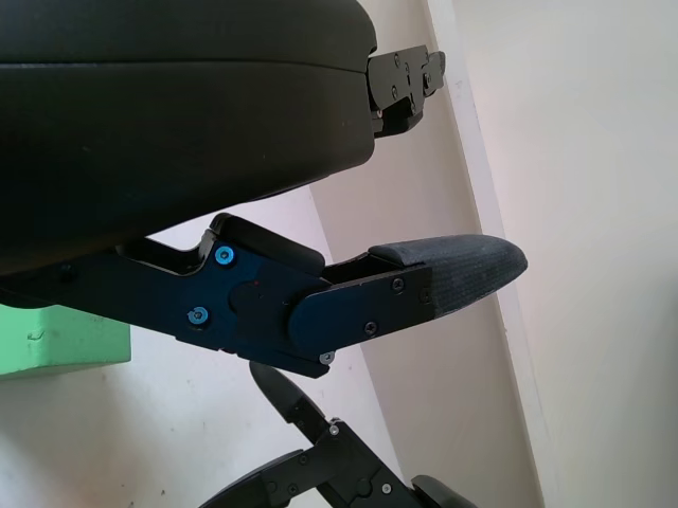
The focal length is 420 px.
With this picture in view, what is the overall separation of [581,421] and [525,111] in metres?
0.589

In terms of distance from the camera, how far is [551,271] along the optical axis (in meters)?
0.714

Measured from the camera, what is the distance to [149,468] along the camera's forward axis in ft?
0.726

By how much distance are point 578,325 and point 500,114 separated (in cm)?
39.9

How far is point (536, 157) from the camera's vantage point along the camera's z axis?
664 mm

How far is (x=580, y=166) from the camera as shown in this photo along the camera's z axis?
2.171 ft

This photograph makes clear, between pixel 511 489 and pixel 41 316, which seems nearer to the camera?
pixel 41 316

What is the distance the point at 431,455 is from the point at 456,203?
47.2cm

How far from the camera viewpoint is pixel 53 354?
5.59 inches

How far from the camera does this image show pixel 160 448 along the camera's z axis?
0.762 ft

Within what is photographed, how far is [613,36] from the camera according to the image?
1.995 ft

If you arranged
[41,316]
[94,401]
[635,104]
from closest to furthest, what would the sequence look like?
[41,316], [94,401], [635,104]

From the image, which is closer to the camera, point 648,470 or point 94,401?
point 94,401

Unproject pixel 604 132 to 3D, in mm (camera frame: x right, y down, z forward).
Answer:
(417, -184, 645)

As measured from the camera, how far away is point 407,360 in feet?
2.337

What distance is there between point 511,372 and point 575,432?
23.5cm

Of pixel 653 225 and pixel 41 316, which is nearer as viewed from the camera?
pixel 41 316

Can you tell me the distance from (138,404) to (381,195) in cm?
49.5

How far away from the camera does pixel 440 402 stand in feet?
2.407

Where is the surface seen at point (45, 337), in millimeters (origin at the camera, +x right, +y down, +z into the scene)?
(-100, 30, 141)

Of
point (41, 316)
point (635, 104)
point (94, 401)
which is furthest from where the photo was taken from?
point (635, 104)

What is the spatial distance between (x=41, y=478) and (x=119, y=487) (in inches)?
1.65

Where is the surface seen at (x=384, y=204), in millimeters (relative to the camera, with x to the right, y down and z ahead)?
(72, -72, 659)
